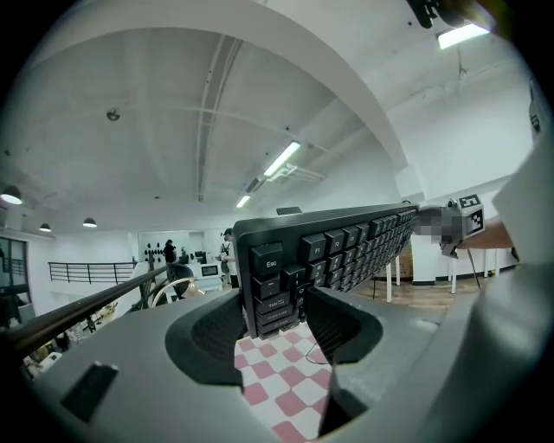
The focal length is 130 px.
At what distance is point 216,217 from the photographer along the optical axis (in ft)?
19.610

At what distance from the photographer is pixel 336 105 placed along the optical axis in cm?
177.0

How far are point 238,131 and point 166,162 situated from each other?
2.206 metres

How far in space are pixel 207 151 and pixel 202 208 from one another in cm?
375.6

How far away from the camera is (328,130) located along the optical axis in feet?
7.772

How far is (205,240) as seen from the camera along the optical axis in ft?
19.091

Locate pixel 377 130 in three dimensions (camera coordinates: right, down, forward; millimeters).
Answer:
(1057, -977, 1008)

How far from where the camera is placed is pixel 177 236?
554.8 cm

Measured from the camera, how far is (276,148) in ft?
9.917

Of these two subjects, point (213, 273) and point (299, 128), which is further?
point (299, 128)

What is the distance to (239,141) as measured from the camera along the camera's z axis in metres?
2.657

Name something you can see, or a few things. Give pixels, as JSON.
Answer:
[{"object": "keyboard", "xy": [338, 252]}]

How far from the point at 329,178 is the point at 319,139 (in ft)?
3.687

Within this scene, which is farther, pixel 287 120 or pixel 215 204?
pixel 215 204

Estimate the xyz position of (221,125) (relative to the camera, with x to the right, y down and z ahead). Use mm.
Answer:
(-1058, -1853, 2060)

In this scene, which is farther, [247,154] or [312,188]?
[312,188]

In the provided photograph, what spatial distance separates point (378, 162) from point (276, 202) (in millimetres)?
4042

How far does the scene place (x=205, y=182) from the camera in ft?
12.938
